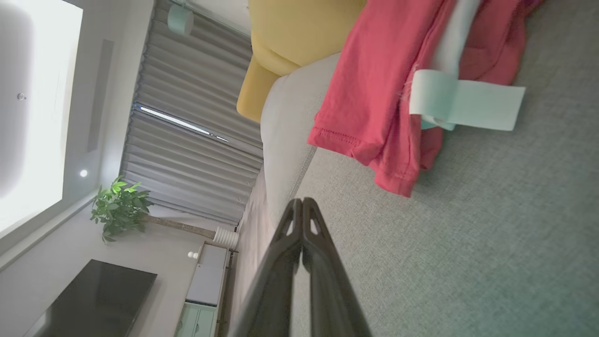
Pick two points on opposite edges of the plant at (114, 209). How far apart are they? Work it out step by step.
Physical size ≈ 71.2 cm
Endpoints: (91, 217), (147, 199)
Size in pixels = √((147 − 91)² + (217 − 199)²) = 59 px
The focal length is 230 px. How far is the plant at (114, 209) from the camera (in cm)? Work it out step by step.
Distance from the camera = focal length × physical size / size in pixels = 230 × 71.2 / 59 = 277.6 cm
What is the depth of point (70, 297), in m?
2.063
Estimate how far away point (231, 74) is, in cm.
328.6
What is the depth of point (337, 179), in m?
0.280
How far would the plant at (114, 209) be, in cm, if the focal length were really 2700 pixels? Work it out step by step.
Distance from the camera = focal length × physical size / size in pixels = 2700 × 71.2 / 59 = 3258.3 cm
